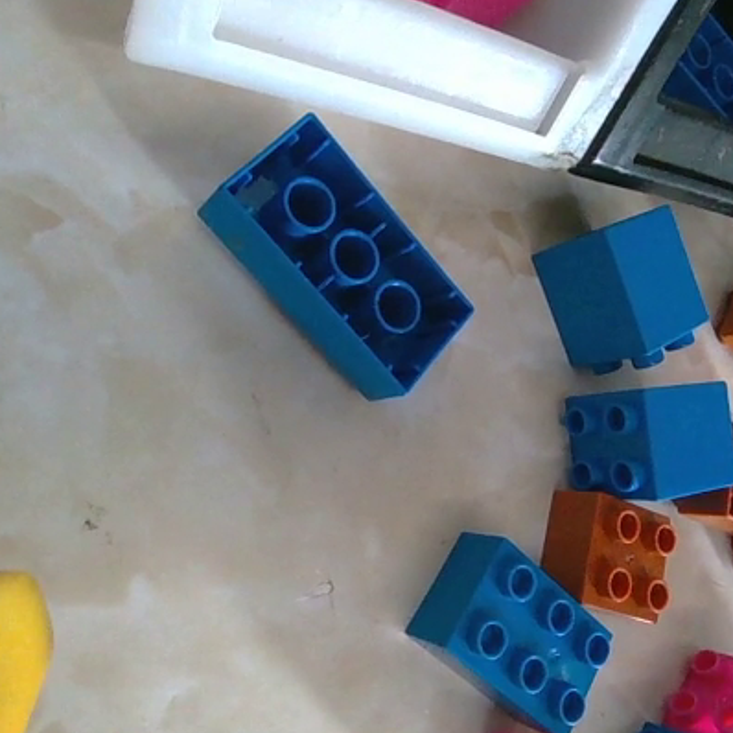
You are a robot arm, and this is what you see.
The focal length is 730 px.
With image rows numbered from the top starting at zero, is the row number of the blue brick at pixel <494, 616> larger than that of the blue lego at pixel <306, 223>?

yes

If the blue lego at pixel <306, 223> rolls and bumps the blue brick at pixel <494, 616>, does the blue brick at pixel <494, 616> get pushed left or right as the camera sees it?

right

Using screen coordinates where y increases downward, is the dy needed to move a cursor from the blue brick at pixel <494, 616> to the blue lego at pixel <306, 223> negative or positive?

negative

